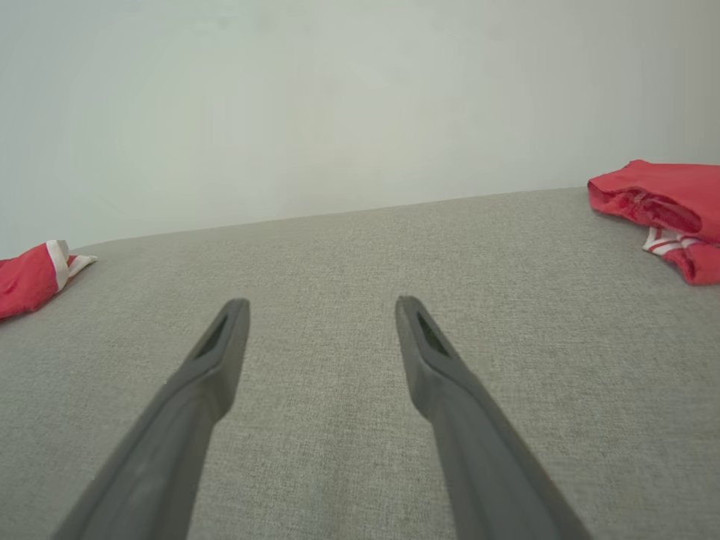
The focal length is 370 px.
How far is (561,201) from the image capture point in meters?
0.372

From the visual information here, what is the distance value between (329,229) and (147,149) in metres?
0.444

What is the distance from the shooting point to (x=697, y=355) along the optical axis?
19.0 centimetres

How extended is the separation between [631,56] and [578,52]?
6.1 cm

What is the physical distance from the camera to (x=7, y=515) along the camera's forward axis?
0.587 feet

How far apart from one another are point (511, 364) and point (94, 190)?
81.4cm

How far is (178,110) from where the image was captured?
1.943 ft

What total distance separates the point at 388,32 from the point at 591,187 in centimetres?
31.9

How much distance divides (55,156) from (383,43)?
0.650m

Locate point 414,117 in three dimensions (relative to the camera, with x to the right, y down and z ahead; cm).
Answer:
(7.6, -21.5, 54.0)

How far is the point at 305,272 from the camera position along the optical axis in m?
0.320

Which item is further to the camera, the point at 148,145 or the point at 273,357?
the point at 148,145

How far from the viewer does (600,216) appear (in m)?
0.327

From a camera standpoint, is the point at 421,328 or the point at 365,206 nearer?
the point at 421,328

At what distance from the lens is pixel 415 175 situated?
578 mm

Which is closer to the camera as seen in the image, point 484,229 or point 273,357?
point 273,357

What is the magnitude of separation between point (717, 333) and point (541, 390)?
104 millimetres

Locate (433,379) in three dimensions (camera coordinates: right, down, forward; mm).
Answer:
(17, 25, 82)

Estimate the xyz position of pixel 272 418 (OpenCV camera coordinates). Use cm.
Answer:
(-5.0, 8.4, 19.9)

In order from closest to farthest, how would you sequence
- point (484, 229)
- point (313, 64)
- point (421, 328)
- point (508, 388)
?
point (421, 328) < point (508, 388) < point (484, 229) < point (313, 64)

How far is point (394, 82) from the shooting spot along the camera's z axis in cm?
52.2

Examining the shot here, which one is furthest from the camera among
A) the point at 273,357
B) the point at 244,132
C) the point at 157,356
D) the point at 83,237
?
the point at 83,237

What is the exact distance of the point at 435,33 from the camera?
0.488 metres
